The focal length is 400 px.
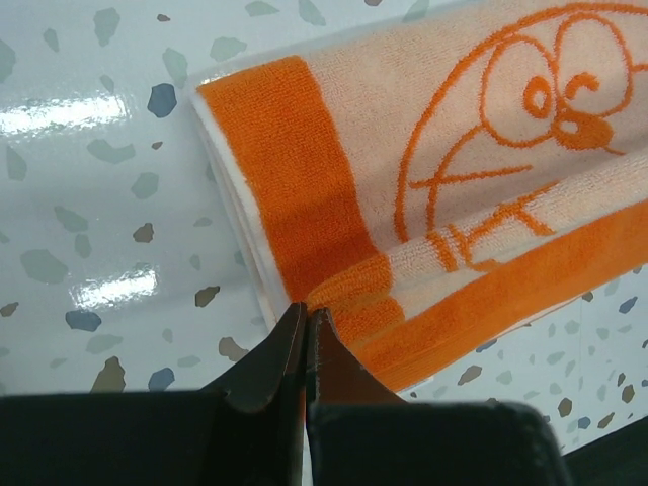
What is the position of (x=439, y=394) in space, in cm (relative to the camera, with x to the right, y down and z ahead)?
(7.7, 10.4, 27.6)

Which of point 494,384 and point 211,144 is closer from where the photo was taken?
point 211,144

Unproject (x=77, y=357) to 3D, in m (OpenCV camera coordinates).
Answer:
(-0.128, 0.057, 0.198)

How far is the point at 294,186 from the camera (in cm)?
18.6

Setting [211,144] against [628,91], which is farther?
[628,91]

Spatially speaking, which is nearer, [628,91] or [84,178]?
[84,178]

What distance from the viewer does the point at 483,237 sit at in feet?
0.501

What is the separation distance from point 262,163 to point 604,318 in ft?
0.969

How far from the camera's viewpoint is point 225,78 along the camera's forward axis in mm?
179

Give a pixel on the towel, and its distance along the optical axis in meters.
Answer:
[435,152], 0.204 meters

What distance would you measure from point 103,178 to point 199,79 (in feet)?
0.212

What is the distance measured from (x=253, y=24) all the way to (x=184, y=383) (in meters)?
0.189

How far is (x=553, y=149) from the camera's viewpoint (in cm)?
21.6

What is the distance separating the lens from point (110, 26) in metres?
0.169

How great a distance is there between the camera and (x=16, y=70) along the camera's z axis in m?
0.163

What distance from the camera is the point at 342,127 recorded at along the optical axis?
19.0 centimetres

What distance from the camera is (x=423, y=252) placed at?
0.492ft

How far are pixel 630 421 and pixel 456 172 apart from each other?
0.318 meters
